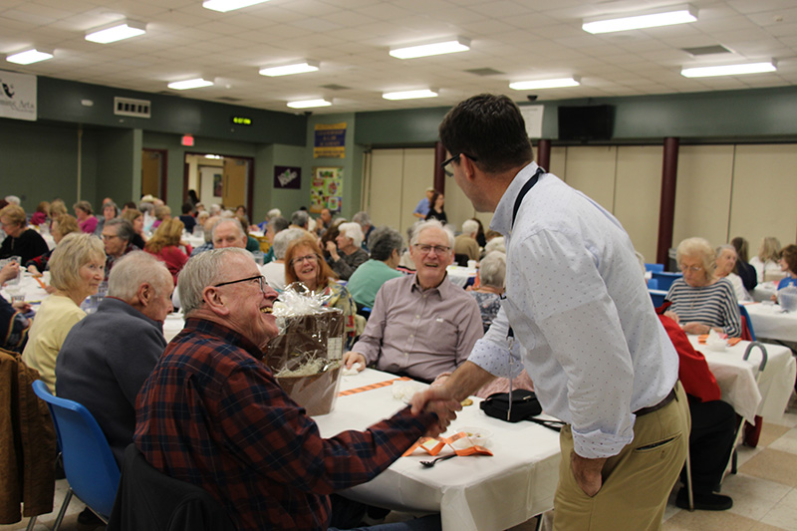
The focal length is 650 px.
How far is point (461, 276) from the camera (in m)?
7.480
